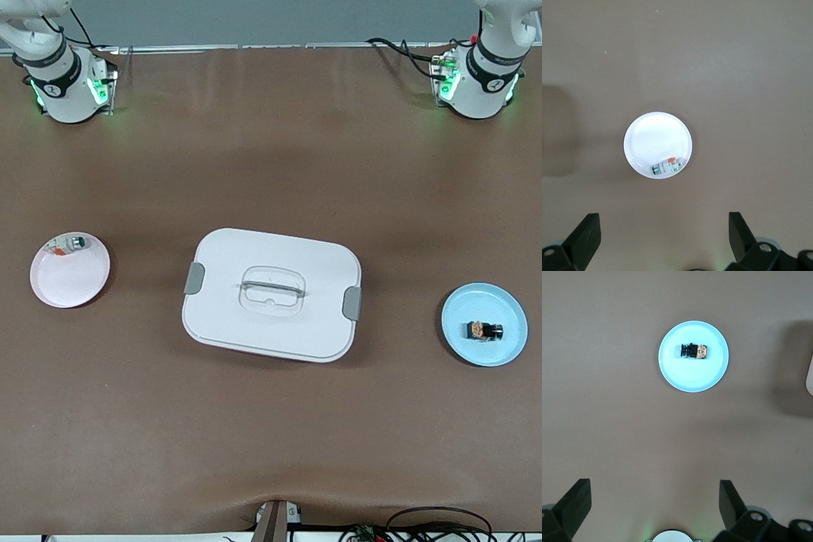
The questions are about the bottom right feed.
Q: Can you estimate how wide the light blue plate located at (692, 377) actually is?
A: Roughly 19 centimeters.
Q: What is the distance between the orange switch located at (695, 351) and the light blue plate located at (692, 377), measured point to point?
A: Roughly 7 centimeters.
